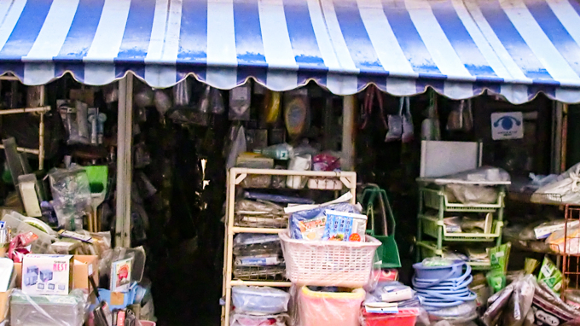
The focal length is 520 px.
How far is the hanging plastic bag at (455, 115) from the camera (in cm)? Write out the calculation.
Edge pixels: (460, 100), (458, 131)
Actual size ≈ 34.3 cm
Apparent size = √((460 - 458)² + (131 - 100)²) = 31 px
Distance = focal length · actual size / apparent size = 520 · 34.3 / 31 = 575.4 cm
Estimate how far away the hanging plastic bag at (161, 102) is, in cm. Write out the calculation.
Edge pixels: (162, 89), (162, 115)
Actual size ≈ 28.7 cm
Apparent size = 115 - 89 = 26 px
Distance = focal length · actual size / apparent size = 520 · 28.7 / 26 = 574.0 cm
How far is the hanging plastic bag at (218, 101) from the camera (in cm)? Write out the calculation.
Edge pixels: (217, 88), (218, 114)
Actual size ≈ 27.9 cm
Apparent size = √((218 - 217)² + (114 - 88)²) = 26 px
Distance = focal length · actual size / apparent size = 520 · 27.9 / 26 = 558.0 cm
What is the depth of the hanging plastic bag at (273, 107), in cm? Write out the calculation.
Edge pixels: (272, 90), (271, 124)
Actual size ≈ 37.1 cm
Apparent size = √((272 - 271)² + (124 - 90)²) = 34 px
Distance = focal length · actual size / apparent size = 520 · 37.1 / 34 = 567.4 cm
